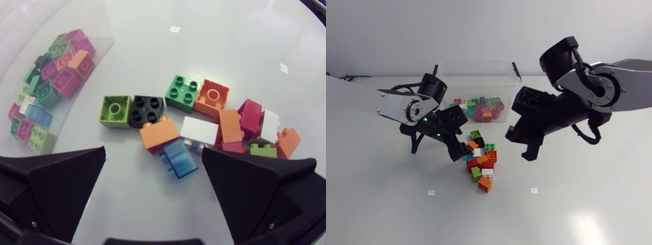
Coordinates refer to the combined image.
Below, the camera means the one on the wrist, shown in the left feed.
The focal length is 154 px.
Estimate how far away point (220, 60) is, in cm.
19.5
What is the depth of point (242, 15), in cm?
23.8
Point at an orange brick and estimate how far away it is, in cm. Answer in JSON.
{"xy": [158, 132], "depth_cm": 13.5}
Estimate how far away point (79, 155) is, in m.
0.070
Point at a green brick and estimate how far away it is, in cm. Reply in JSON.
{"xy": [183, 92], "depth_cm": 16.1}
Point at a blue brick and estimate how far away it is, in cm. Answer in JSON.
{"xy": [180, 157], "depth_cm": 12.4}
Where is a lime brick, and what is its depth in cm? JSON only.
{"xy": [115, 110], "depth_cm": 16.9}
